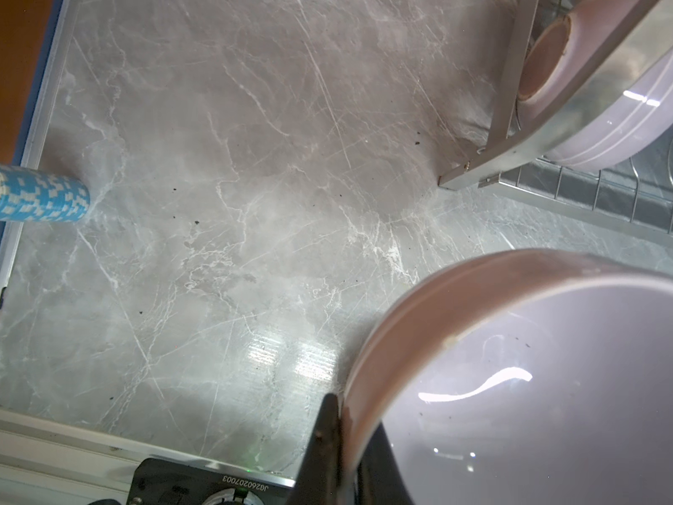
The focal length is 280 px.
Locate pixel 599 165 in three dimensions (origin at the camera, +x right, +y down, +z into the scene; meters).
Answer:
(0.185, -0.057, 0.188)

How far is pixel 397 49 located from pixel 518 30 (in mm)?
103

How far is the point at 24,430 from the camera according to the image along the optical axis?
0.279 meters

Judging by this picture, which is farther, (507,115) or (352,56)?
(352,56)

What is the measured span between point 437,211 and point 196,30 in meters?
0.276

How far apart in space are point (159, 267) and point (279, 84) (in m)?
0.196

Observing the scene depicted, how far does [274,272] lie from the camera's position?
276mm

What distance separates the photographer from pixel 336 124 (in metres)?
0.272

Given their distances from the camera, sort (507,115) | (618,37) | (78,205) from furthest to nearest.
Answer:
(78,205), (507,115), (618,37)

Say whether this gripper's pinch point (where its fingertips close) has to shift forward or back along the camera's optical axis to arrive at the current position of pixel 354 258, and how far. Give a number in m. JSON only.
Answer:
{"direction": "forward", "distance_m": 0.181}

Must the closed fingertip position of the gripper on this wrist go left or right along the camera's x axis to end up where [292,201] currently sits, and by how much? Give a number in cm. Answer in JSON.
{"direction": "left", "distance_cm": 4.7}

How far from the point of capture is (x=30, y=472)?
0.280 m

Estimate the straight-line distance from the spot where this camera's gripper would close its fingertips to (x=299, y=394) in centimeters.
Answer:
20.6

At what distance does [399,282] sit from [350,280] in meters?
0.049

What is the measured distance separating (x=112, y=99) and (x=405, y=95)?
27.2cm

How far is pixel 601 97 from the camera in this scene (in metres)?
0.120

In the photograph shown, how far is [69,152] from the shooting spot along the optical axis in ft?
0.881

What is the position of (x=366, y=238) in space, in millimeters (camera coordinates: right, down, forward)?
(30, -13, 276)

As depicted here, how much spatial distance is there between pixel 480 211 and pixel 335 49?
20.5 cm

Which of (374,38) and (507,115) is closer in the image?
(507,115)

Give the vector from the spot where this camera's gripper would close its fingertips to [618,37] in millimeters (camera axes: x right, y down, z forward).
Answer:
(106, -128, 8)

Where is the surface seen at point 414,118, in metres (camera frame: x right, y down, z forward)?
(0.077, -0.124, 0.273)

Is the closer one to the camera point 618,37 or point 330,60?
point 618,37

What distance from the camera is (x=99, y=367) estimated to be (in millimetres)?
277

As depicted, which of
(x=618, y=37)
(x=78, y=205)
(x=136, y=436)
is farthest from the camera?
(x=136, y=436)

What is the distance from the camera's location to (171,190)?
0.890 ft

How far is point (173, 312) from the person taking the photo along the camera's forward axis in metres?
0.276
